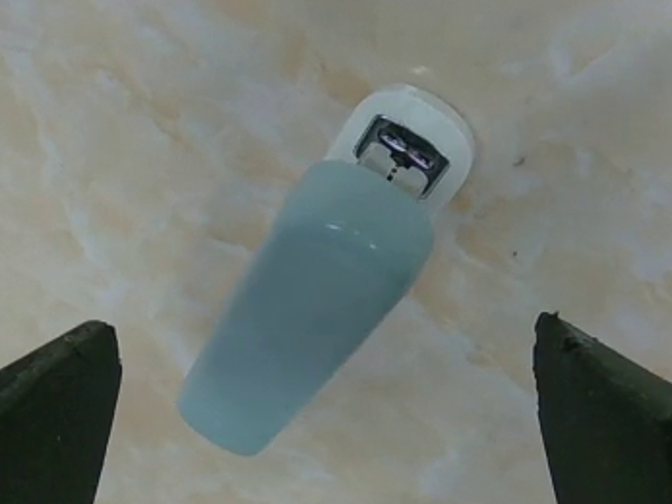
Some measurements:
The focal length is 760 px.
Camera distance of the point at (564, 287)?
18.6 centimeters.
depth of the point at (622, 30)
15.1 centimeters.
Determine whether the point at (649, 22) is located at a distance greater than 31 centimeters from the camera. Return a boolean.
False
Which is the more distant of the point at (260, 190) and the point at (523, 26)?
The point at (260, 190).
